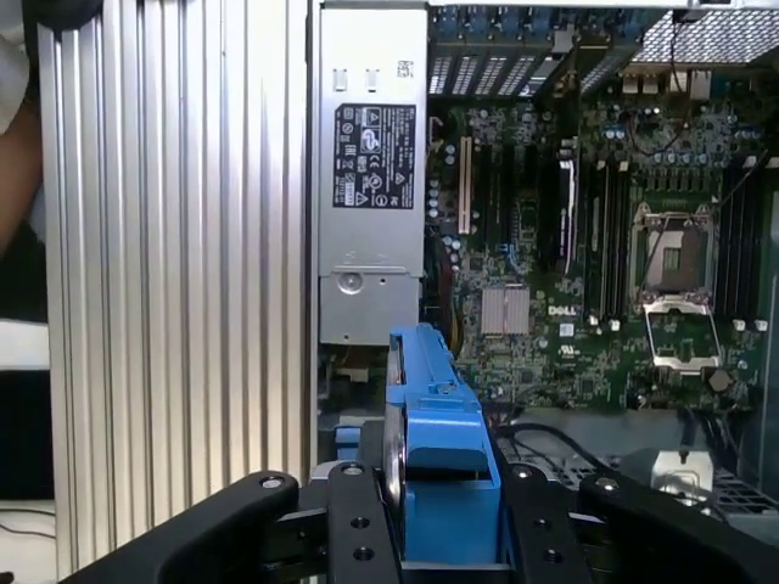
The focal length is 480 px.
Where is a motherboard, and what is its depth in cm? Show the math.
Location: (599, 254)
Edges: (597, 406), (604, 88)
Size in pixels = sqrt((604 - 597)^2 + (406 - 88)^2) = 318 px
Physical size ≈ 29.2 cm
Distance from the camera = focal length * physical size / size in pixels = 480 * 29.2 / 318 = 44.1 cm
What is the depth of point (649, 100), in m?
0.424
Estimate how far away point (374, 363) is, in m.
0.373
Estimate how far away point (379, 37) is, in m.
0.291
